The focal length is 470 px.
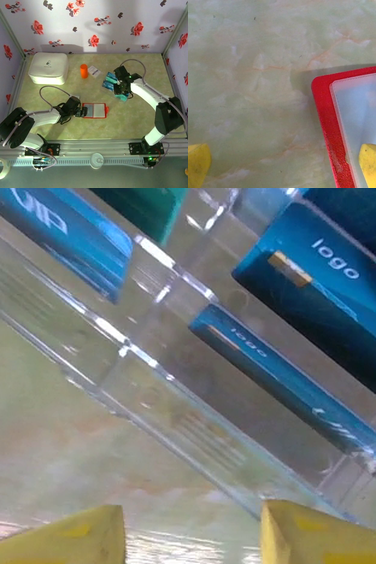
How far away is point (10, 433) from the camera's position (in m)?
0.195

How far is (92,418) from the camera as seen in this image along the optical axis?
0.638 ft

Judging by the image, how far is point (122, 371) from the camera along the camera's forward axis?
191 millimetres

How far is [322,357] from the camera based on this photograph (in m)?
0.188

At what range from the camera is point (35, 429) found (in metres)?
0.195

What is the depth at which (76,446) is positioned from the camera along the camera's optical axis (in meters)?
0.196

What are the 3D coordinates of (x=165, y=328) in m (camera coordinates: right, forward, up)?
(-0.009, 0.189, 0.019)

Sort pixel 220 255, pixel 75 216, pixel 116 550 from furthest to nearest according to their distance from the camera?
pixel 220 255
pixel 75 216
pixel 116 550

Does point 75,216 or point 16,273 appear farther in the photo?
point 16,273

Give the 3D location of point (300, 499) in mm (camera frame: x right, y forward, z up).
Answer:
(47, 199, -51)

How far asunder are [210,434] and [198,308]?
0.051m

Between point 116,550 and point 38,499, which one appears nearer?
point 116,550

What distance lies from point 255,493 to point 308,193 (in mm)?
131

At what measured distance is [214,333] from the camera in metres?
0.143

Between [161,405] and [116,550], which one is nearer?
[116,550]

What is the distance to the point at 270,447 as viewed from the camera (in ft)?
0.642

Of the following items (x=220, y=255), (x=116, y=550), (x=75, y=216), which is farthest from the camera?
(x=220, y=255)

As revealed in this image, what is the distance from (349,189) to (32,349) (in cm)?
13.9

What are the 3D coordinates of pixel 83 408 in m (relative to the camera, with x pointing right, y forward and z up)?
(-0.043, 0.194, -0.013)

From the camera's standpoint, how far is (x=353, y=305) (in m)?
0.110

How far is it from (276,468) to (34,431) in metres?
0.101

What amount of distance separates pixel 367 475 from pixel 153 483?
0.289 ft

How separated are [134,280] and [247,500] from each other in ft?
0.334
